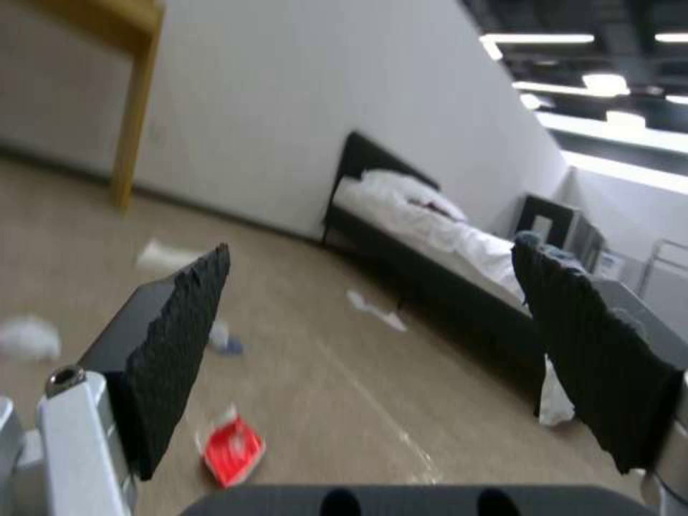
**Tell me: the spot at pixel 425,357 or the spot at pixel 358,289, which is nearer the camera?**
The spot at pixel 425,357.

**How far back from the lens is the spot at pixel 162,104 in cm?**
About 210 cm.

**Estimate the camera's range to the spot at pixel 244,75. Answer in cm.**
About 235 cm.

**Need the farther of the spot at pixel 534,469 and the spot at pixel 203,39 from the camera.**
The spot at pixel 203,39.

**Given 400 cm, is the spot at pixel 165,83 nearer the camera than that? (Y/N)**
Y.

